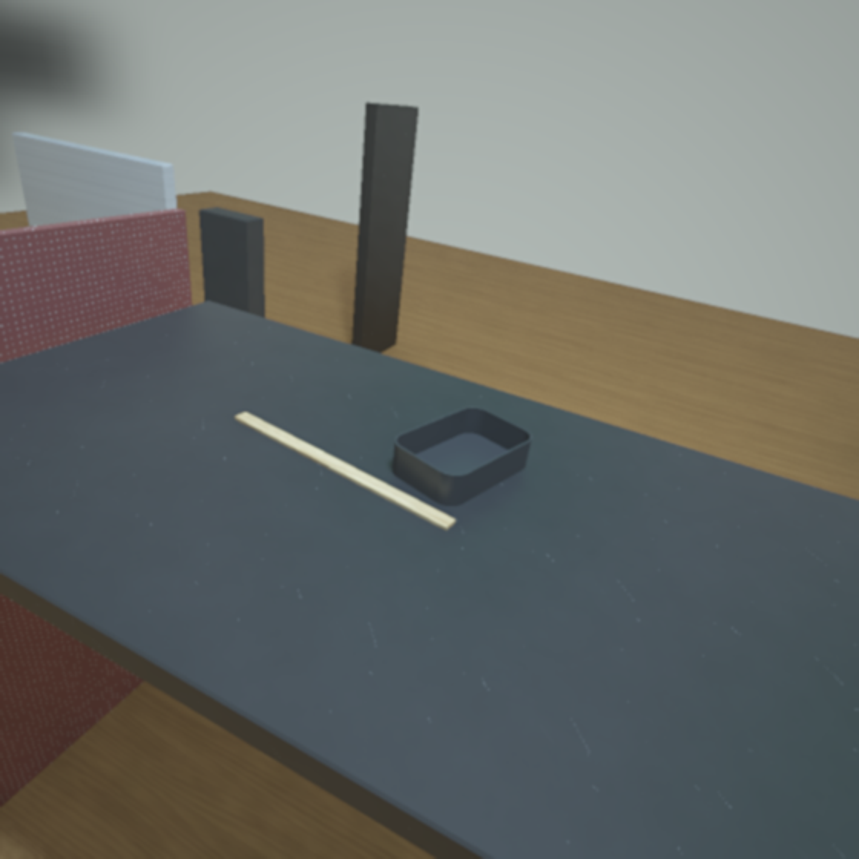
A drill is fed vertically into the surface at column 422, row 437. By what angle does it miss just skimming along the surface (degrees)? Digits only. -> 0
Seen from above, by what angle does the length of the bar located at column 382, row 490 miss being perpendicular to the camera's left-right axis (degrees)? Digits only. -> 59
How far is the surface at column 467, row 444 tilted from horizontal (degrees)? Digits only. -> 0
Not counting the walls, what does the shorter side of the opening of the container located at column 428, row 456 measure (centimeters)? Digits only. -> 9.0
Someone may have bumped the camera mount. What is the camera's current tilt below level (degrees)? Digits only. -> 29
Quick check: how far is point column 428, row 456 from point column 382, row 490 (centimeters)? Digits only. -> 8.9
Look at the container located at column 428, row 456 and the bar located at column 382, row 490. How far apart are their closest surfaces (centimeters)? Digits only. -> 1.5
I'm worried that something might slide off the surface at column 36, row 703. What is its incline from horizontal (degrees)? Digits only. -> 90
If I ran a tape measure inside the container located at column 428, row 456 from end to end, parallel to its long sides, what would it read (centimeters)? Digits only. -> 13.9
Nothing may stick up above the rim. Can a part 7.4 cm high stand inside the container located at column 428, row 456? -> No.
